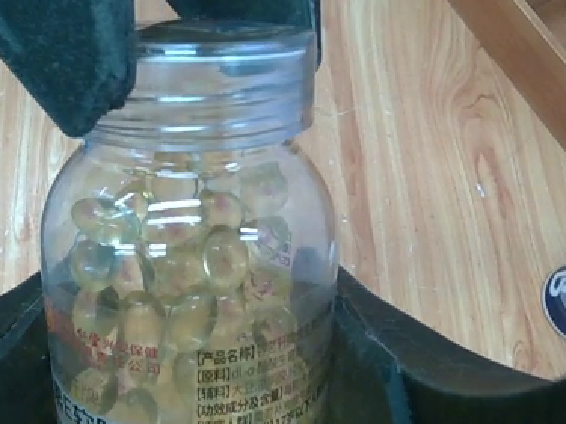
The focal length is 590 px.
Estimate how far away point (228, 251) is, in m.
0.080
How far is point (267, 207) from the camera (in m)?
0.083
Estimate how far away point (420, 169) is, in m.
0.391
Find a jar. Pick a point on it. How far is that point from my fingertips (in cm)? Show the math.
Where the fingertips would meet: at (197, 260), depth: about 14.9 cm
Jar: at (189, 269), depth: about 8.0 cm
Ahead = object depth - fingertip depth = 8.0 - 14.9 = -6.9 cm
Right of the fingertips: about 0.2 cm
Down from the fingertips: about -0.8 cm
Total distance = sqrt(ahead^2 + right^2 + down^2) = sqrt((-6.9)^2 + 0.2^2 + (-0.8)^2) = 6.9 cm
